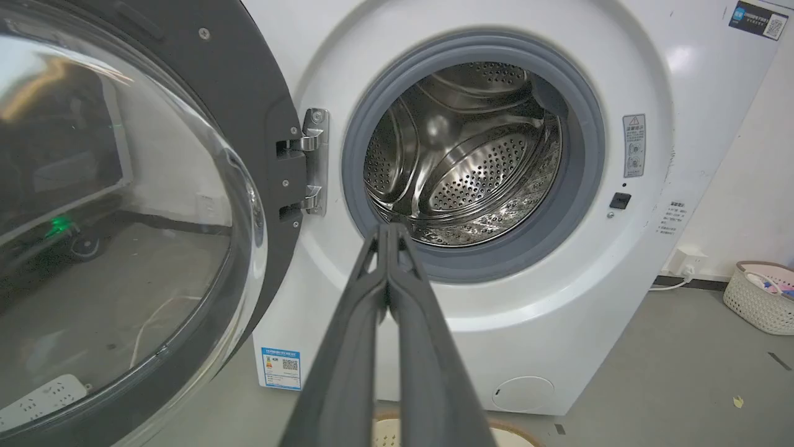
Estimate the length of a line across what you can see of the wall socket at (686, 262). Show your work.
Real size ≈ 11.3 cm
Opposite edges: (680, 275), (694, 246)
Apparent size = sqrt((694 - 680)^2 + (275 - 246)^2) = 32 px
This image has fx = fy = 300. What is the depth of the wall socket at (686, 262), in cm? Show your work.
Depth = focal length * real size / apparent size = 300 * 11.3 / 32 = 105.9 cm
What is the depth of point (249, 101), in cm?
26.2
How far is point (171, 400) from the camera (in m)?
0.303
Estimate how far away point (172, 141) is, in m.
0.232
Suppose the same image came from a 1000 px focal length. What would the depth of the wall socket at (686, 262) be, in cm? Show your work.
Depth = focal length * real size / apparent size = 1000 * 11.3 / 32 = 353.1 cm
